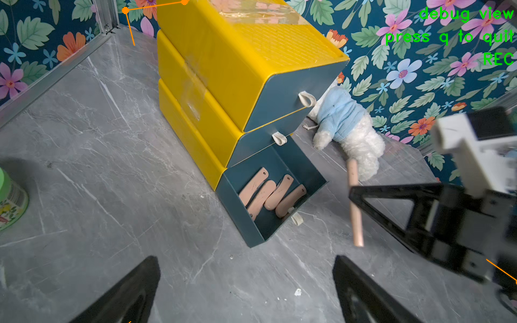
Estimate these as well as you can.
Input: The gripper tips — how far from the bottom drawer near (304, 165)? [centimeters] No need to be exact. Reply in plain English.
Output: The bottom drawer near (304, 165) is 32 centimetres away.
